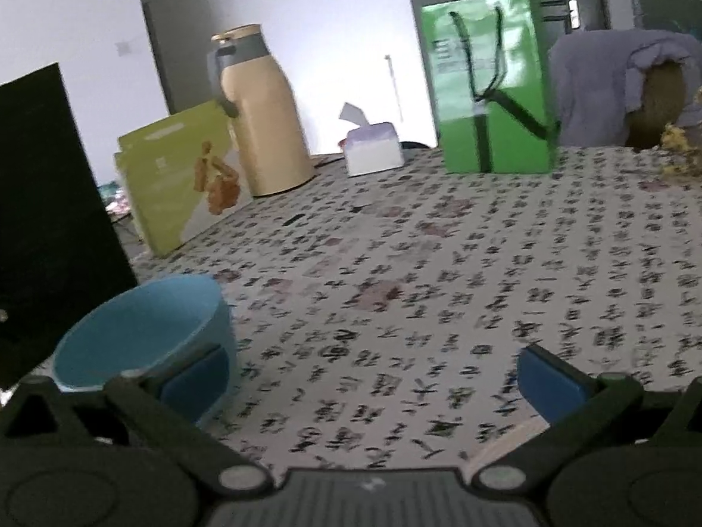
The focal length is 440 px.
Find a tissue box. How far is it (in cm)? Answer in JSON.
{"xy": [371, 147], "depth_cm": 78.8}
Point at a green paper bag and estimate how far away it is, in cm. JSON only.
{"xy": [484, 45], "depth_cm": 60.0}
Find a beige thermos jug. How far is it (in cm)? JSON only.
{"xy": [249, 83], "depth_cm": 74.0}
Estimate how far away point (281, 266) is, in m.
0.543
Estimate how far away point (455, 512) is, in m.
0.050
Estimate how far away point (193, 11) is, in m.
3.583
